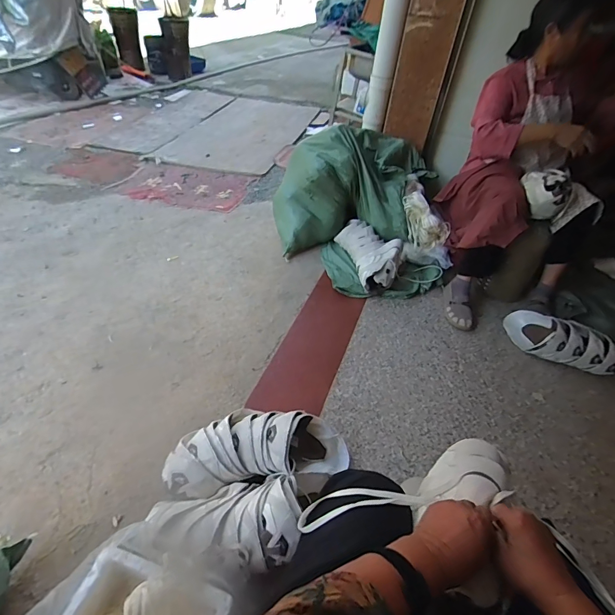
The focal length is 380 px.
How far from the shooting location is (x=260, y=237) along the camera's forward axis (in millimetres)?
1825

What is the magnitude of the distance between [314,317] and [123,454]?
2.420 ft

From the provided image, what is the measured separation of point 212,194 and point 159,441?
1.693m

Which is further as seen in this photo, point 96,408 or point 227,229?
point 227,229

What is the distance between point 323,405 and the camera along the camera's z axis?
1.121 m

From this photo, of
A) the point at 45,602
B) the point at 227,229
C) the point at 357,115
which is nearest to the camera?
the point at 45,602

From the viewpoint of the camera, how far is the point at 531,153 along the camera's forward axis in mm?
1479

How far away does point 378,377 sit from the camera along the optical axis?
1.206m

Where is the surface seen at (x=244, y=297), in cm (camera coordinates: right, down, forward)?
(-25.3, -3.9, 150.7)

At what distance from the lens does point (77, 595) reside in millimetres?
629

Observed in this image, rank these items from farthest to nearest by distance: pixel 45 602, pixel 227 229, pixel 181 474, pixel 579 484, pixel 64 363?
1. pixel 227 229
2. pixel 64 363
3. pixel 579 484
4. pixel 181 474
5. pixel 45 602

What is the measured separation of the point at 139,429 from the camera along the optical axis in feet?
3.515

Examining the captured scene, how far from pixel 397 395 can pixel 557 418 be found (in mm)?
498

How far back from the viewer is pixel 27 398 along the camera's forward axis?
1.155 metres

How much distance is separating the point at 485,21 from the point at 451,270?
1.109 meters

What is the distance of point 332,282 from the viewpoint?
150.5 cm

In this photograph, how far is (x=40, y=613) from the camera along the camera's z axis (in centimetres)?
62.9

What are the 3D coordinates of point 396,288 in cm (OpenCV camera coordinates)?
(35.5, -7.6, 150.5)

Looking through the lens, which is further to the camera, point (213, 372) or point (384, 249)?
point (384, 249)

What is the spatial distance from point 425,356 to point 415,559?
3.051 ft

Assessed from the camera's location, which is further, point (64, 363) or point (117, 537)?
point (64, 363)

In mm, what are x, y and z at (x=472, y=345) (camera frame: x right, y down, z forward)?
(585, 135, 1333)

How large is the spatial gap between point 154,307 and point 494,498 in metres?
1.308
